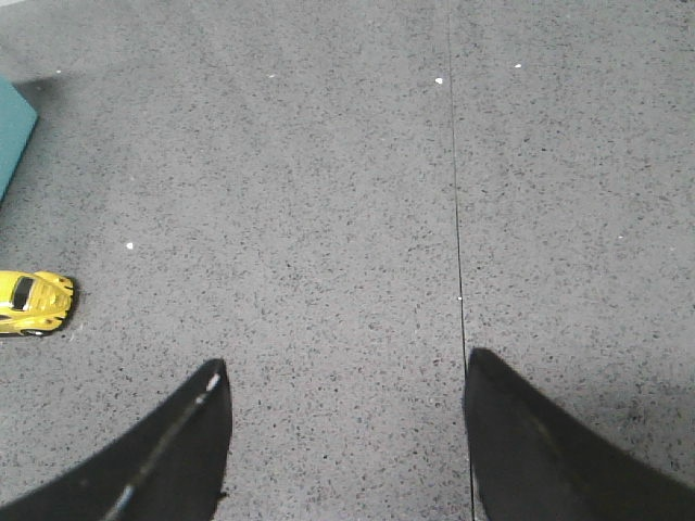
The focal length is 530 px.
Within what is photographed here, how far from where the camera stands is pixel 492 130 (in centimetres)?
38.8

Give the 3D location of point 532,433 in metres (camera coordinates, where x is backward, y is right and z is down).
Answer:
(-0.080, 0.028, 0.028)

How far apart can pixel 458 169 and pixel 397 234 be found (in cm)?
6.5

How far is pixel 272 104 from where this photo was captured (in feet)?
1.515

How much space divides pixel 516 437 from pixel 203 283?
0.334m

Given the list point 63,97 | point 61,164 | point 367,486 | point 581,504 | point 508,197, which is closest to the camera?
point 581,504

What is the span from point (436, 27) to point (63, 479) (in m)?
0.452

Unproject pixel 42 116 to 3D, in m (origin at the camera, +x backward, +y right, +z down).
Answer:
(-0.538, -0.301, -0.131)

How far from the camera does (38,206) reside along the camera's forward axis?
478 millimetres

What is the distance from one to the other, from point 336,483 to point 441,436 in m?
0.065

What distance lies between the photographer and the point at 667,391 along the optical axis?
28.1 centimetres

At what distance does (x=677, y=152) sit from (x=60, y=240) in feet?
1.527

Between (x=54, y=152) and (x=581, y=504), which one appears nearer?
(x=581, y=504)

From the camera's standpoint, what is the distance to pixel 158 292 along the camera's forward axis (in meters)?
0.400

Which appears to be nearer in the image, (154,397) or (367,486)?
(367,486)

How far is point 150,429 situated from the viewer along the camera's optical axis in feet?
0.275

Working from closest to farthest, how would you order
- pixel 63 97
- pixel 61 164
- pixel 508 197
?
pixel 508 197
pixel 61 164
pixel 63 97

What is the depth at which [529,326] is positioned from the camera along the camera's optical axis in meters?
0.316

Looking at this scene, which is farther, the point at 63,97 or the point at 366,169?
the point at 63,97

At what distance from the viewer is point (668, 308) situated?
0.300 meters

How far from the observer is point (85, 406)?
1.216 ft

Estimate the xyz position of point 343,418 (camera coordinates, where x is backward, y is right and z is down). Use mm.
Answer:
(-319, 0, 101)

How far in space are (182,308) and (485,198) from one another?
22.7 centimetres
